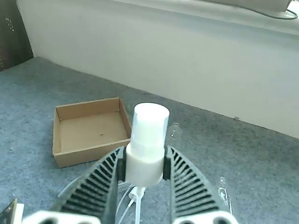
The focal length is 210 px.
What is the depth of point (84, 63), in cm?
66.5
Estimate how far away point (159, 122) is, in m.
0.115
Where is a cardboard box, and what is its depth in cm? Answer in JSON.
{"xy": [91, 130], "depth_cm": 48.8}
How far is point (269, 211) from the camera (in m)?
0.366
